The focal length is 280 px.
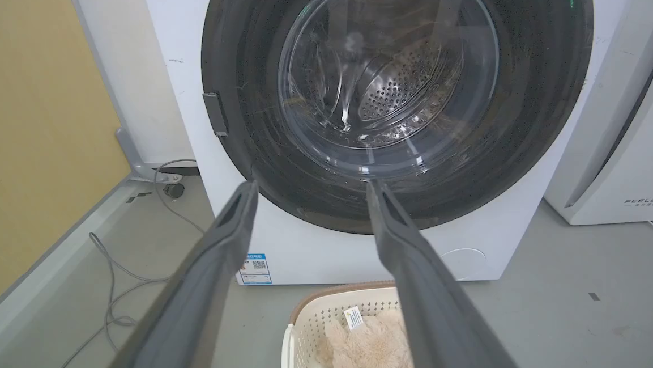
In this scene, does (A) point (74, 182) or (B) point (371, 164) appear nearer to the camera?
(B) point (371, 164)

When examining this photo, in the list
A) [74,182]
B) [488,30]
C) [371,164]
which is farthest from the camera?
[74,182]

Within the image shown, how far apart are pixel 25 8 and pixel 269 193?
80.6cm

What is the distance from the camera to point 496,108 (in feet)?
1.30

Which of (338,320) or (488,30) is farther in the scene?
(338,320)

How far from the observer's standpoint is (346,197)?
0.47 m

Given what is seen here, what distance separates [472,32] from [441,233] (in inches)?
13.93

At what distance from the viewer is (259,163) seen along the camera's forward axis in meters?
0.42

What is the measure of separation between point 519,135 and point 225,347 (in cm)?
65.3

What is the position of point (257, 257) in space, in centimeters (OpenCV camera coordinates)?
(-14.8, 15.4, 58.5)

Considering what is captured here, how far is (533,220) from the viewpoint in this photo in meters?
0.82

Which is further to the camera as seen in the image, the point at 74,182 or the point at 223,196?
the point at 74,182

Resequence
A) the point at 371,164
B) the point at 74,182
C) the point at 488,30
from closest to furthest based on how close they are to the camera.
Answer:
1. the point at 488,30
2. the point at 371,164
3. the point at 74,182

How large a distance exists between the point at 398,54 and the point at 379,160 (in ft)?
0.57

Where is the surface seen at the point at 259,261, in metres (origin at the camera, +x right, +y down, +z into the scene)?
(-0.146, 0.165, 0.596)

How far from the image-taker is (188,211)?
36.17 inches

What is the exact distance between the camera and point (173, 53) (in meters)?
0.35

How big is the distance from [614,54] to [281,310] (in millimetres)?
950

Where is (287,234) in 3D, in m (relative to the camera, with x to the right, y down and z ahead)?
(-0.079, 0.099, 0.546)

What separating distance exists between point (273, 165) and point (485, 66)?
33.9cm

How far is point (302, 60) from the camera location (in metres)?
0.39

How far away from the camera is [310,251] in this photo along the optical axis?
0.57 m

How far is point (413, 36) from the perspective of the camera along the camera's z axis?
15.14 inches
